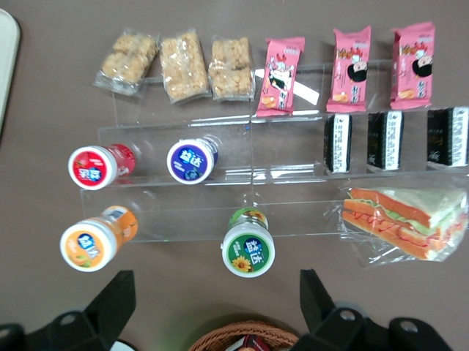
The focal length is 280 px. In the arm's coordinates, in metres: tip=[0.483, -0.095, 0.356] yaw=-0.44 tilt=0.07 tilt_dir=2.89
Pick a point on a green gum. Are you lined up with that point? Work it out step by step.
Green gum: at (248, 247)
Spot straight below the gripper: (246, 177)
Gap right in the image ≈ 0.011 m
Gap up in the image ≈ -0.039 m
Image right, in the arm's axes = (cos(yaw), sin(yaw)) = (cos(-0.44), sin(-0.44)) = (0.905, -0.426)
Image up, in the arm's axes = (-sin(yaw), cos(yaw)) = (0.426, 0.905)
Move = gap right × image right + gap up × image up = 0.011 × (0.905, -0.426) + (-0.039) × (0.426, 0.905) = (-0.007, -0.040) m
New position = tip + move = (0.483, -0.095) + (-0.007, -0.040) = (0.476, -0.135) m
Length of the move = √((-0.007)² + (-0.040)²) = 0.041 m
Lined up (within 0.02 m)? 0.041 ≥ 0.02, so no
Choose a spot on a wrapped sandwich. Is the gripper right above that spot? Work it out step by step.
Wrapped sandwich: at (402, 220)
Spot straight below the gripper: (246, 177)
Gap right in the image ≈ 0.165 m
Gap up in the image ≈ -0.012 m
Image right, in the arm's axes = (cos(yaw), sin(yaw)) = (cos(-0.44), sin(-0.44)) = (0.905, -0.426)
Image up, in the arm's axes = (-sin(yaw), cos(yaw)) = (0.426, 0.905)
Move = gap right × image right + gap up × image up = 0.165 × (0.905, -0.426) + (-0.012) × (0.426, 0.905) = (0.144, -0.081) m
New position = tip + move = (0.483, -0.095) + (0.144, -0.081) = (0.627, -0.176) m
Length of the move = √(0.144² + (-0.081)²) = 0.165 m
Lined up (within 0.02 m)? 0.165 ≥ 0.02, so no
